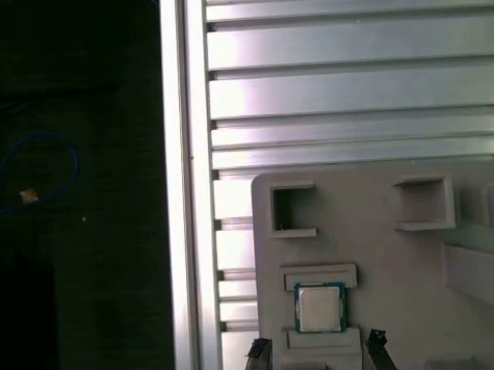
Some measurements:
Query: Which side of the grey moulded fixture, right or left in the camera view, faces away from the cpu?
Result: right
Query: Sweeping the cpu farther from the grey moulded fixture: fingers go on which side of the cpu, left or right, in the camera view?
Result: right
